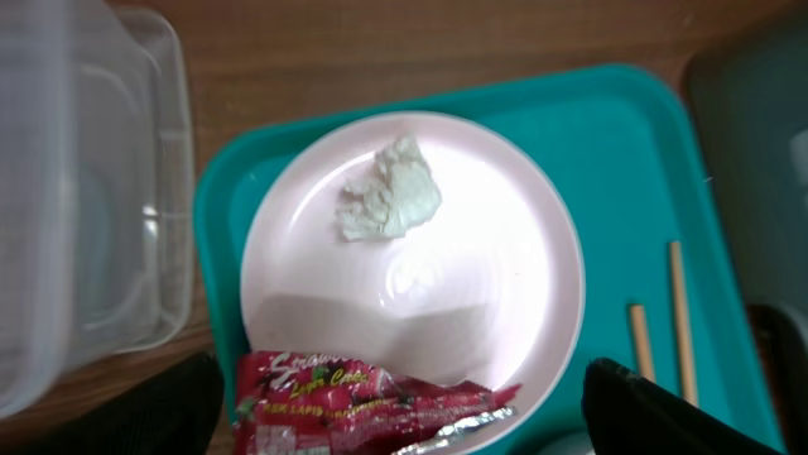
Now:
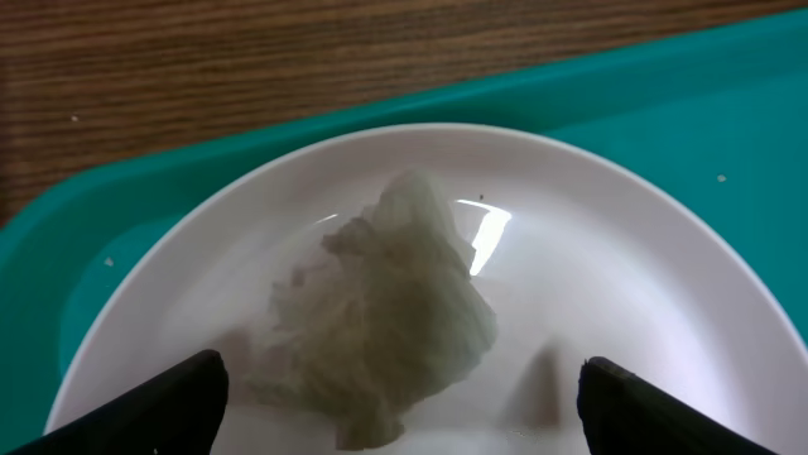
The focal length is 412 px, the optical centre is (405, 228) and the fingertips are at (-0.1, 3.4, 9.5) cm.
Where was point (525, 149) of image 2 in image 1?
[458, 125]
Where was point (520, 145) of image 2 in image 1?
[455, 123]
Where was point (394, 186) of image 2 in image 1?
[397, 141]
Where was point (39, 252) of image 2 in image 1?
[224, 171]
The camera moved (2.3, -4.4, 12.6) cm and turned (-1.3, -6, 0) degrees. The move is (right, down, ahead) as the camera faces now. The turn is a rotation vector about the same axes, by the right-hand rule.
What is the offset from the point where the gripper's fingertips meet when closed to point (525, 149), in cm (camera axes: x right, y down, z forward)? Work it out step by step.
Same point in image 1: (458, 125)
Lens distortion: small
Without the rotation = (458, 125) rotated by (1.3, 6, 0) degrees = (503, 113)
Parallax in y = 113 - 149 = -36 px
Pixels from centre = 113 - 228 = -115 px
Depth = (focal length * move down - pixels from centre * move ahead) / parallax = (412 * (-4.4) - (-115) * 12.6) / (-36) = (-1812.8 - (-1449)) / (-36) = -363.8 / (-36) = 10.1 cm
Right of the camera = (x - centre x) * depth / focal length = (525 - 405) * 10.1 / 412 = 2.9 cm
Down from the camera = (y - centre y) * depth / focal length = (149 - 228) * 10.1 / 412 = -1.9 cm
Offset = (right, down, depth) - fingertips = (2.9, -1.9, 10.1) - (-0.1, 3.4, 9.5) = (3.0, -5.3, 0.6) cm
Between the fingers? no
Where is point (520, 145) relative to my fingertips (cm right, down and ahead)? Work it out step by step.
Same point in image 1: (455, 123)
Lens distortion: small
Without the rotation = (455, 123) rotated by (1.3, 6, 0) degrees = (500, 111)
Parallax in y = 111 - 145 = -34 px
Pixels from centre = 111 - 228 = -117 px
Depth = (focal length * move down - pixels from centre * move ahead) / parallax = (412 * (-4.4) - (-117) * 12.6) / (-34) = (-1812.8 - (-1474.2)) / (-34) = -338.6 / (-34) = 10.0 cm
Right of the camera = (x - centre x) * depth / focal length = (520 - 405) * 10.0 / 412 = 2.8 cm
Down from the camera = (y - centre y) * depth / focal length = (145 - 228) * 10.0 / 412 = -2.0 cm
Offset = (right, down, depth) - fingertips = (2.8, -2.0, 10.0) - (-0.1, 3.4, 9.5) = (2.9, -5.4, 0.5) cm
Between the fingers? no
